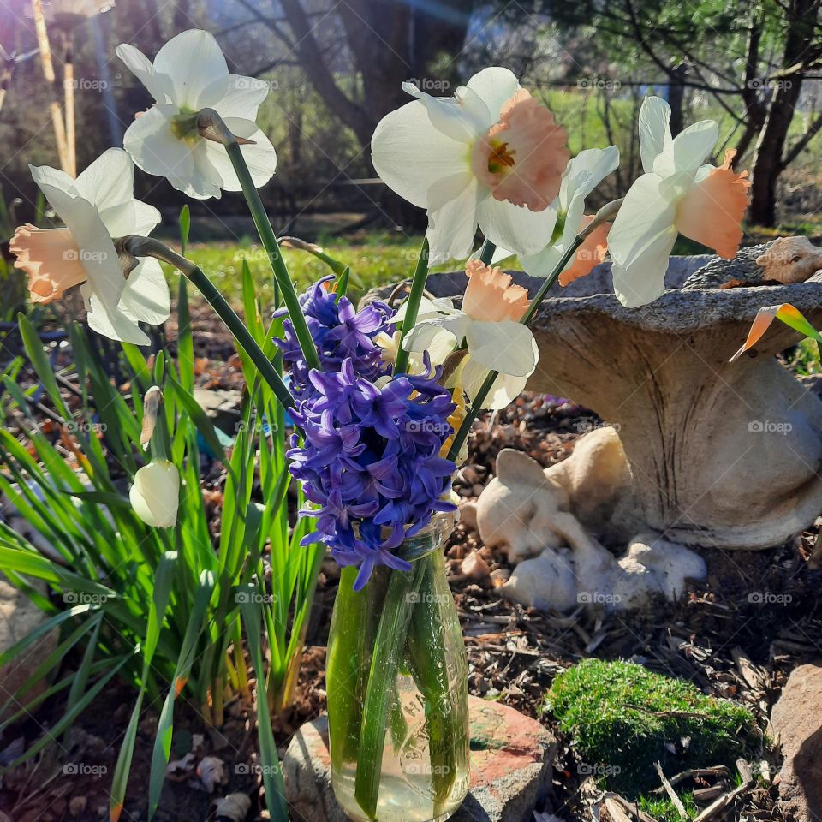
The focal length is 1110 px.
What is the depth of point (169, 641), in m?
0.66
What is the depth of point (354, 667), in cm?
54.4
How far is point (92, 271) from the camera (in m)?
0.46
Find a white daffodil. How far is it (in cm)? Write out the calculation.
Pixel: (673, 203)
Endpoints: (635, 306), (705, 121)
Size in pixels = √((705 - 635)² + (306 - 121)²) = 198 px
Physical size ≈ 8.3 cm
Distance = focal length · physical size / size in pixels = 1110 · 8.3 / 198 = 46.5 cm
